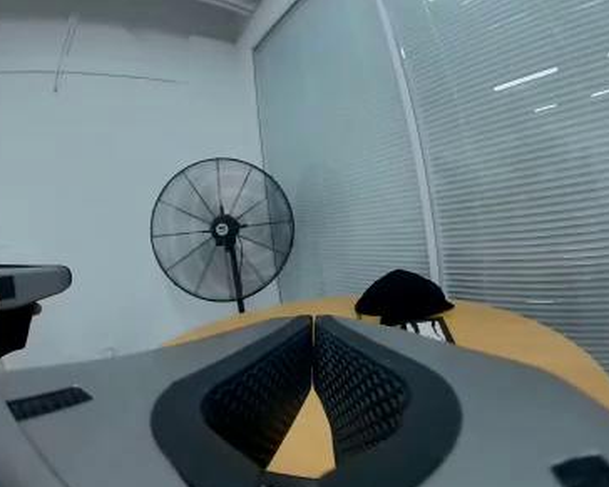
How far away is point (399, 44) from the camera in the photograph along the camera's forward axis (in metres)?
0.738

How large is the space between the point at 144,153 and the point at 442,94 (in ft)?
5.449

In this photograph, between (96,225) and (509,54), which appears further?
(96,225)

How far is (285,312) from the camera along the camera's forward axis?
88.4cm

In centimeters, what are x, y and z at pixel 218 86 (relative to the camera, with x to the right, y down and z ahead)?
(-69.2, -117.5, 165.1)

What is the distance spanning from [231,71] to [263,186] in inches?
47.76

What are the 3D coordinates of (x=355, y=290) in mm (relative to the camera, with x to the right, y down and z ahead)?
(236, 224, 1189)

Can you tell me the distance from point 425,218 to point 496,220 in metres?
0.239

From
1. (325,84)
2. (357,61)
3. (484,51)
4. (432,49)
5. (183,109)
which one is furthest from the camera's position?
(183,109)

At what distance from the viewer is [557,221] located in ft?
1.671

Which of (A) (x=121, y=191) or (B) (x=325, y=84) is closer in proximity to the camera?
(B) (x=325, y=84)

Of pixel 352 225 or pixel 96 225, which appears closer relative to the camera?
pixel 352 225

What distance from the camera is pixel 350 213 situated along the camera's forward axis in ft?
3.682

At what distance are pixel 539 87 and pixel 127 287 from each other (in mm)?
2059

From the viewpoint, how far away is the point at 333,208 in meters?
1.201

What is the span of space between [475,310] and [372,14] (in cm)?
120.4

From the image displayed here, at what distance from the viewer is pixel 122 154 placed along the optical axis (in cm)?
132.3

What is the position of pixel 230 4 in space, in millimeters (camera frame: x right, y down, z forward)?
(-618, -1761, 1347)

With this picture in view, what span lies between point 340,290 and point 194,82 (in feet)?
5.714

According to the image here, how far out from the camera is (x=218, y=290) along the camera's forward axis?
136.2 centimetres

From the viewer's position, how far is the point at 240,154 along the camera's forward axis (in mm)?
1743

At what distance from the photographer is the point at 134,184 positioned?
1.379 metres

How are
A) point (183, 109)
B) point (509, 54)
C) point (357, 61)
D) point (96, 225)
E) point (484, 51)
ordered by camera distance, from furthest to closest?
point (183, 109) > point (96, 225) > point (357, 61) > point (484, 51) > point (509, 54)
